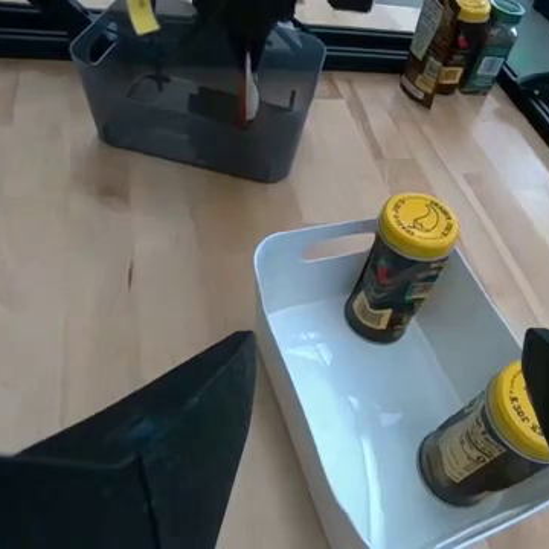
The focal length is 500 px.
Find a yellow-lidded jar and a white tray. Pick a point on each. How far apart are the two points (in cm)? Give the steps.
Yellow-lidded jar: pixel (485, 450), depth ≈ 24.9 cm
White tray: pixel (366, 394), depth ≈ 34.2 cm
Offset in the image plane ≈ 5.5 cm
Depth offset = 34.2 - 24.9 = 9.3 cm
Total distance = √(offset in the image plane² + depth offset²) = √(5.5² + 9.3²) = 10.8 cm
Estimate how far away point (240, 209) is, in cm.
43.0
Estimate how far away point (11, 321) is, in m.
0.324
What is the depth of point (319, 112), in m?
0.549
